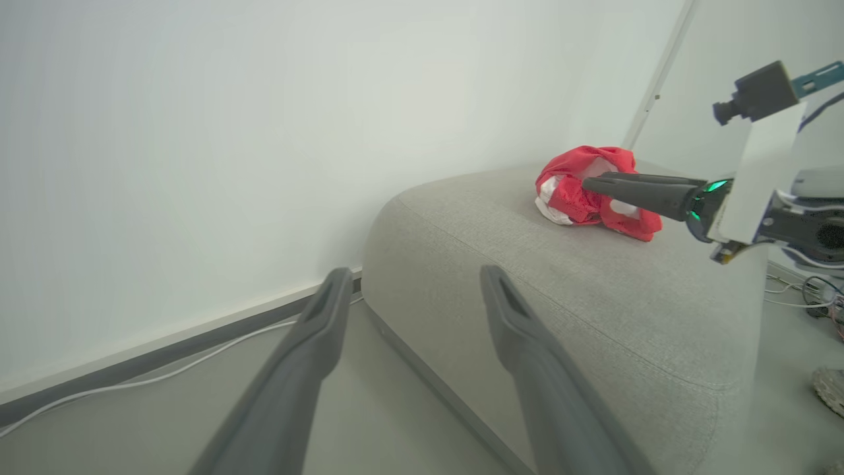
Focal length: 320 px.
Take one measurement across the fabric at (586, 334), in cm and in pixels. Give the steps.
Real size ≈ 55.1 cm
Opposite edges: (365, 252), (749, 396)
Apparent size = √((749 − 365)² + (396 − 252)²) = 410 px
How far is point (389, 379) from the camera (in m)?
0.646
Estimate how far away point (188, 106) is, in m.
0.421
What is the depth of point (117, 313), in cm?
49.7
